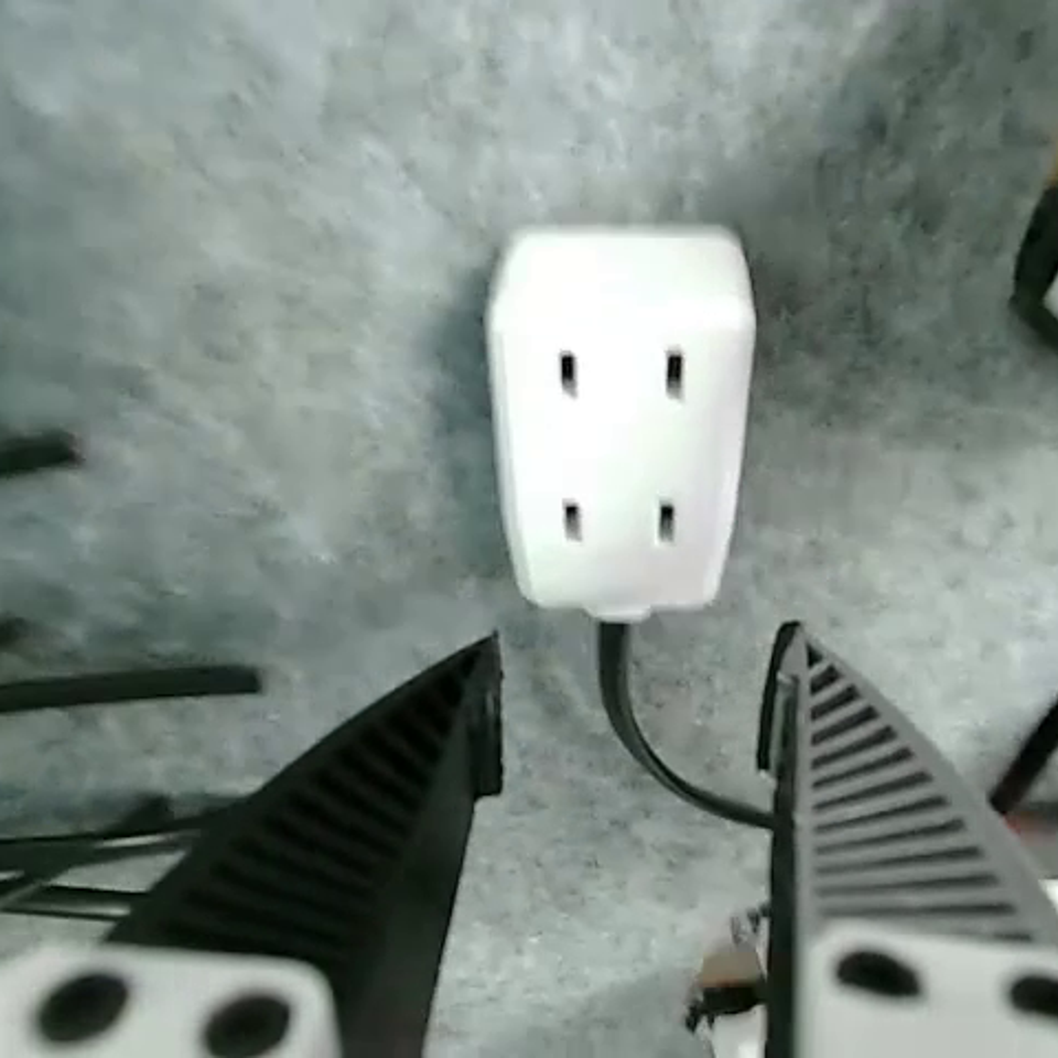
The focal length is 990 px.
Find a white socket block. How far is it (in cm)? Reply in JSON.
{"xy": [622, 422], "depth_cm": 11.8}
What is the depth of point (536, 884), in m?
0.224
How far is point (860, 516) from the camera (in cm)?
15.9
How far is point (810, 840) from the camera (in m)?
0.090
